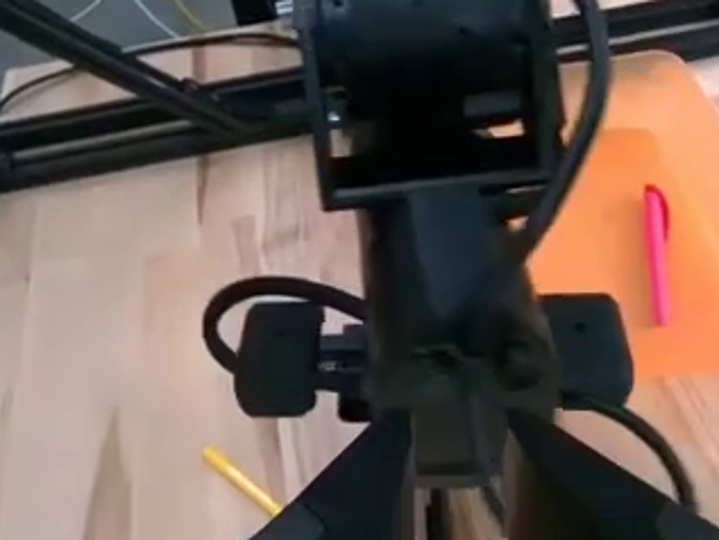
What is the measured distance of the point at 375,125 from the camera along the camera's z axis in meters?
0.257

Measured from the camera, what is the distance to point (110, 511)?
44.6cm

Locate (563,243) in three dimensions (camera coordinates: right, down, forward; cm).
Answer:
(15.4, -1.9, 54.7)

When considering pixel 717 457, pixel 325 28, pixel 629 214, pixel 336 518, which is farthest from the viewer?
pixel 629 214

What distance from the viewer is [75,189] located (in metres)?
0.647

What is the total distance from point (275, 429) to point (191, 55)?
445 millimetres

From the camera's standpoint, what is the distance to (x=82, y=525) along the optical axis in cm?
44.2

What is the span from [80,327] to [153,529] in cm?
17.7

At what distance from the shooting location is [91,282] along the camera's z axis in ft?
1.879

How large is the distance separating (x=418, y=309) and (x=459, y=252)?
0.024 m

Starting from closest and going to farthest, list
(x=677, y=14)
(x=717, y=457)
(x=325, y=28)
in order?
(x=325, y=28) → (x=717, y=457) → (x=677, y=14)

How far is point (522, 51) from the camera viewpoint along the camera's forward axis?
0.240 metres

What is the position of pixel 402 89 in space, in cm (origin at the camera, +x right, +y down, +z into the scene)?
(1.5, -6.0, 24.7)

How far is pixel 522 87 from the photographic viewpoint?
0.249 meters

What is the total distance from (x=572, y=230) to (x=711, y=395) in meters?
0.163

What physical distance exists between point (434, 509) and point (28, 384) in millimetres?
296

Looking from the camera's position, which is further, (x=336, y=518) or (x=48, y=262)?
(x=48, y=262)

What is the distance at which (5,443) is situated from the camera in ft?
1.594

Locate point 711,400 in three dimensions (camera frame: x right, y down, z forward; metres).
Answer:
(0.223, 0.083, 0.449)

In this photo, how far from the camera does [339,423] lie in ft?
1.539

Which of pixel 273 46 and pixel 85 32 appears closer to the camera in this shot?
pixel 85 32

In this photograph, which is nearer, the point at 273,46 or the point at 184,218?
the point at 184,218

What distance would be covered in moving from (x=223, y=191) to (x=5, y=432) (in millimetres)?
251
